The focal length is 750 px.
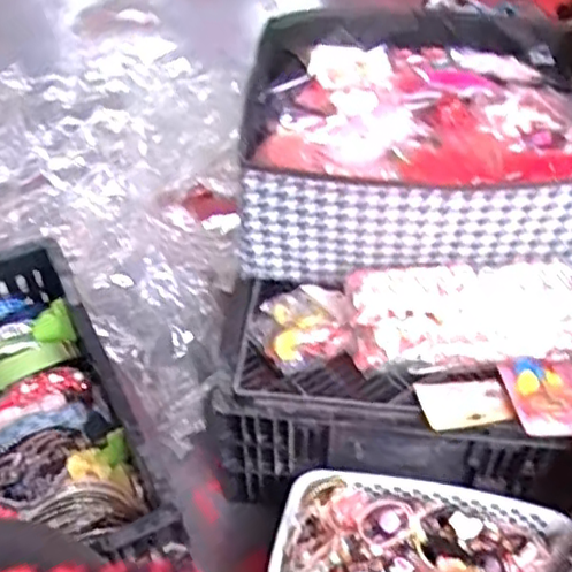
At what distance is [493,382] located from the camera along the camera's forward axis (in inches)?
30.20

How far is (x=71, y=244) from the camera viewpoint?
3.532 ft

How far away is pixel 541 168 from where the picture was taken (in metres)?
0.752

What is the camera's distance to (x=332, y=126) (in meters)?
0.788

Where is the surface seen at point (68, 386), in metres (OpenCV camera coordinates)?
(-0.232, 0.107, 0.803)

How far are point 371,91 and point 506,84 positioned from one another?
0.176 meters

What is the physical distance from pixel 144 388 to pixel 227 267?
256 mm

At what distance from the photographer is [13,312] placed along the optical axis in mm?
861

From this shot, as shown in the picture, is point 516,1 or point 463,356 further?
point 516,1

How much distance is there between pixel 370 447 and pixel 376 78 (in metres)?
0.408

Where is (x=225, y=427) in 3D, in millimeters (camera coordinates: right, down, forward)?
(-64, 149, 788)

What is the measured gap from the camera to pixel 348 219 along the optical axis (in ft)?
2.477

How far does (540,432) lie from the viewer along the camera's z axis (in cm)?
69.4

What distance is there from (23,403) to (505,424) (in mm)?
483

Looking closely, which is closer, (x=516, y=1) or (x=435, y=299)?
(x=435, y=299)

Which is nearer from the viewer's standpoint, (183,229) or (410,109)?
(410,109)

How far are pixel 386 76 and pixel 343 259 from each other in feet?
0.711

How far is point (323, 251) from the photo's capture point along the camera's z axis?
803 mm

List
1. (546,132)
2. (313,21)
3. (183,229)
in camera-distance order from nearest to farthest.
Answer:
(546,132)
(313,21)
(183,229)

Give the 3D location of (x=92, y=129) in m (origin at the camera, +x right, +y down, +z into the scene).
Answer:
(-0.312, -0.253, 1.231)

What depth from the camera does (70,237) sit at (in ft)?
3.535

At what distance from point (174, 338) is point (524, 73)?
1.694 ft

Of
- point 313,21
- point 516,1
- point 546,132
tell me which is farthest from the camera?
point 516,1
